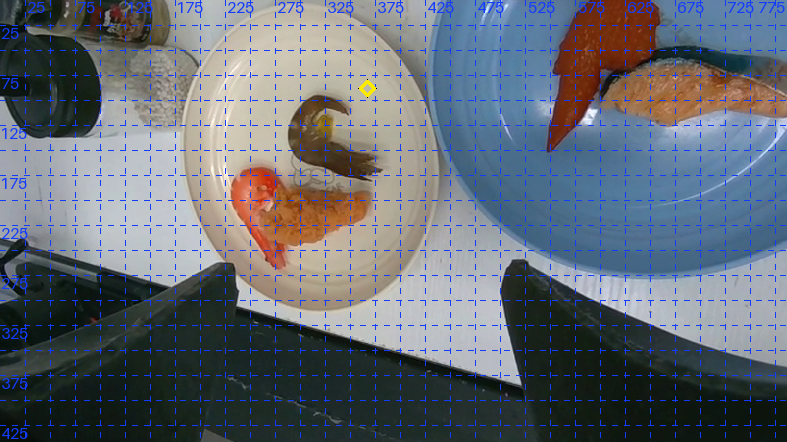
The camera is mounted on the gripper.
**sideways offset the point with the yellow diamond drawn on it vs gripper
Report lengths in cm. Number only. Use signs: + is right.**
-0.2

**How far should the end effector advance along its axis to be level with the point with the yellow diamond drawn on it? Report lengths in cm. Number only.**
16.6

